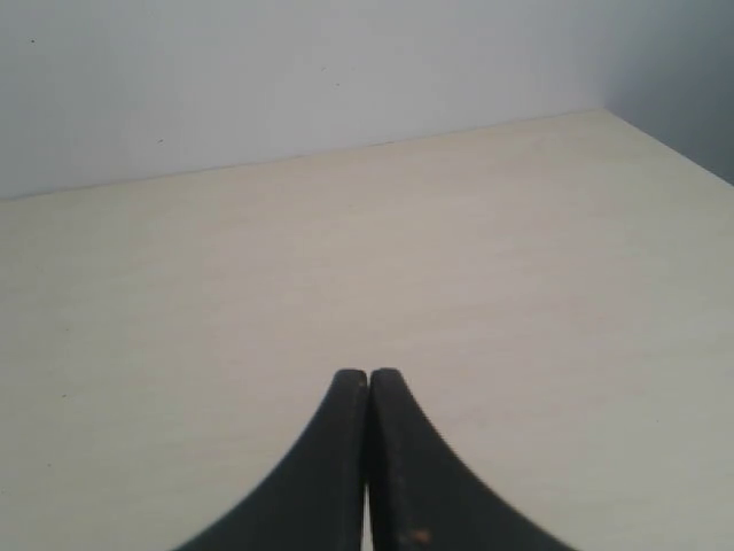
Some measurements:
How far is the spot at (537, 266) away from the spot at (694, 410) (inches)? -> The distance from the spot at (537, 266) to the spot at (694, 410) is 6.0 inches.
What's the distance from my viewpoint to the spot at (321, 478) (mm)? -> In this image, the depth of the spot at (321, 478) is roughly 77 millimetres.
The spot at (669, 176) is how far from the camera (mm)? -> The distance from the camera to the spot at (669, 176) is 534 millimetres.
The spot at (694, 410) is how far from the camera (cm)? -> The spot at (694, 410) appears at a camera distance of 32.0 centimetres.
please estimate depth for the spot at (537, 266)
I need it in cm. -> Looking through the camera, the spot at (537, 266) is about 44.0 centimetres away.
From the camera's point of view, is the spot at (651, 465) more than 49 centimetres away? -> nope
